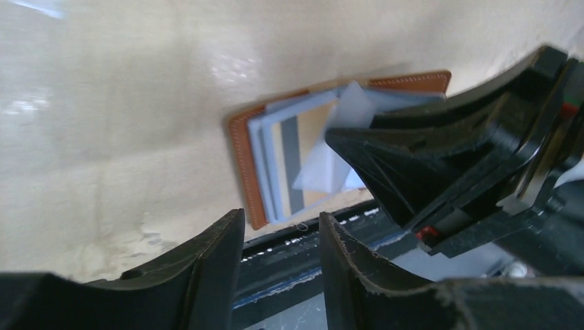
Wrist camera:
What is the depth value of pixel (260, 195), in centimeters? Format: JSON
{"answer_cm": 21.4}
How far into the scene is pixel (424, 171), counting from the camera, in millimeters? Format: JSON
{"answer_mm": 156}
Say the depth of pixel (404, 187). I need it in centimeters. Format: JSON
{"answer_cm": 16.9}
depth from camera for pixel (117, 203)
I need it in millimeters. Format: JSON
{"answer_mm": 173}
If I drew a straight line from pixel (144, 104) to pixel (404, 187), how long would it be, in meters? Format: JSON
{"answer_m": 0.147}
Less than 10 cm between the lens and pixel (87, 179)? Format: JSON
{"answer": false}
